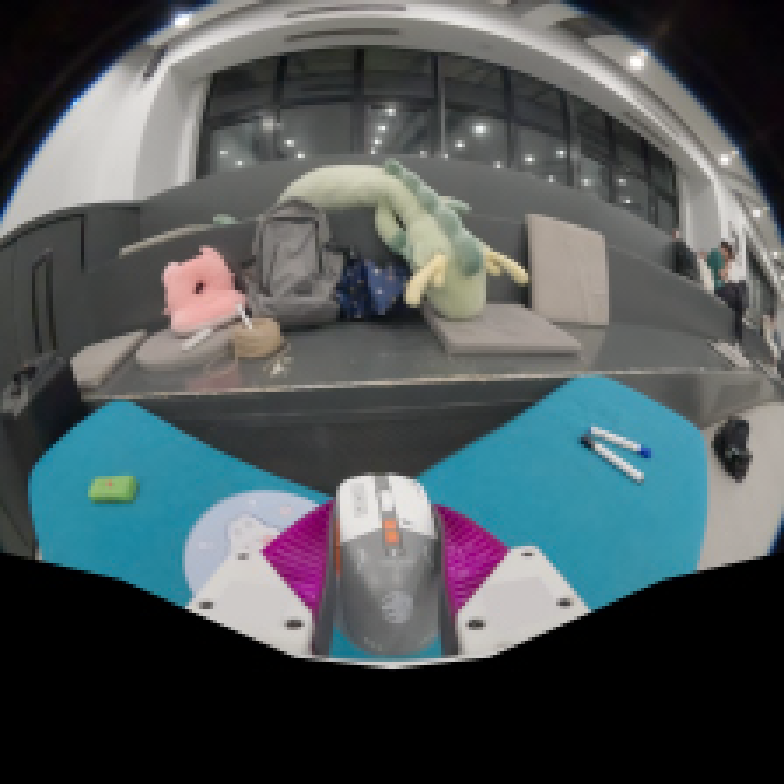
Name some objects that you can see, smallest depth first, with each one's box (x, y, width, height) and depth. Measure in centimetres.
1. round mouse pad: [182, 490, 136, 105], 31.6 cm
2. gray seat cushion: [136, 326, 98, 45], 73.8 cm
3. beige cap: [231, 318, 53, 39], 76.9 cm
4. green dragon plush toy: [280, 158, 248, 160], 80.8 cm
5. gray backpack: [245, 200, 98, 129], 89.7 cm
6. gray seat cushion: [424, 304, 157, 50], 91.2 cm
7. pink plush pillow: [164, 248, 81, 88], 94.2 cm
8. dark blue patterned bag: [336, 248, 74, 74], 97.3 cm
9. gray seat cushion: [525, 214, 84, 112], 107.8 cm

